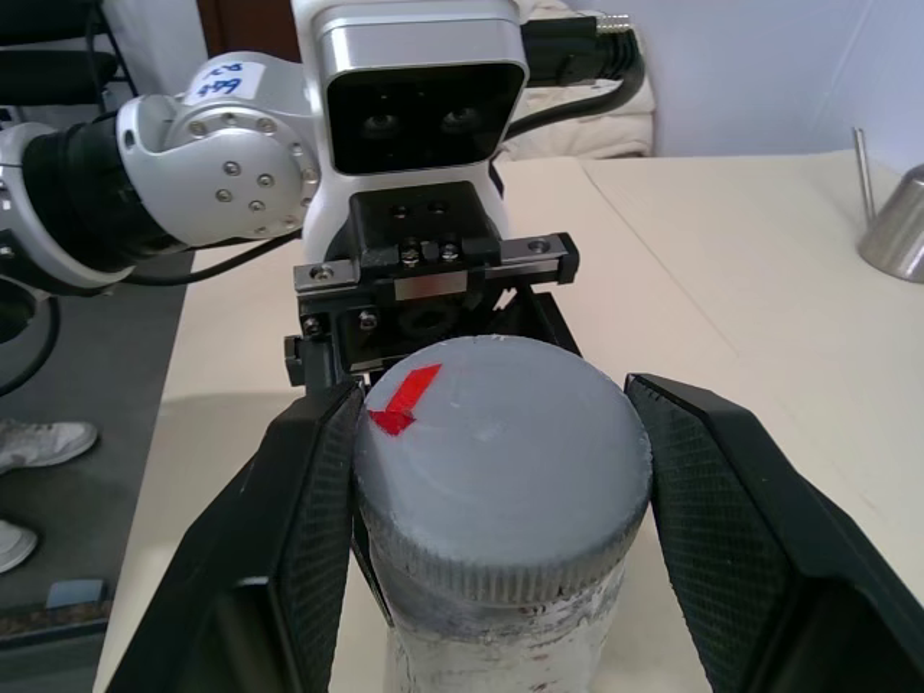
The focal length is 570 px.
Give your best guess for how wide the grey lid is.
(A) 0.046m
(B) 0.005m
(C) 0.022m
(D) 0.011m
A
